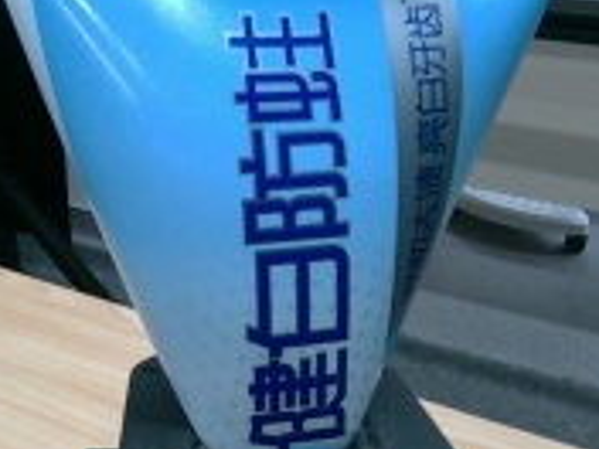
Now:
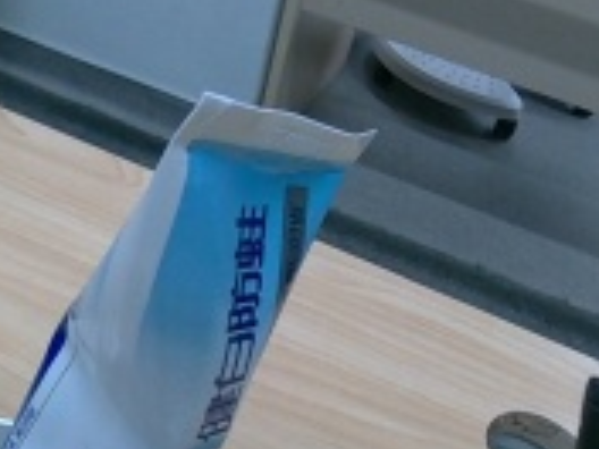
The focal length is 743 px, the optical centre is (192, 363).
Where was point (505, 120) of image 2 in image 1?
[574, 236]
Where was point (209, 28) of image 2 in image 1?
hidden
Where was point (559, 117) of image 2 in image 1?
out of view
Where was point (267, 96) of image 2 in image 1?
hidden
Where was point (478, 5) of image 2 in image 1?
[524, 143]
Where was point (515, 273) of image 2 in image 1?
out of view
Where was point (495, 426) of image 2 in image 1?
out of view
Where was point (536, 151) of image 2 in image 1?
out of view
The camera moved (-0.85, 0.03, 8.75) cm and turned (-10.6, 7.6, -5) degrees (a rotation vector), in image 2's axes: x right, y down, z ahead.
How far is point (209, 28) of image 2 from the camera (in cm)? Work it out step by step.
Same point in image 1: hidden, so can't triangulate
Estimated depth ≈ 145.7 cm
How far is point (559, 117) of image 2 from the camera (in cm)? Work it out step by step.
Same point in image 1: out of view, so can't triangulate
Estimated depth ≈ 191.4 cm
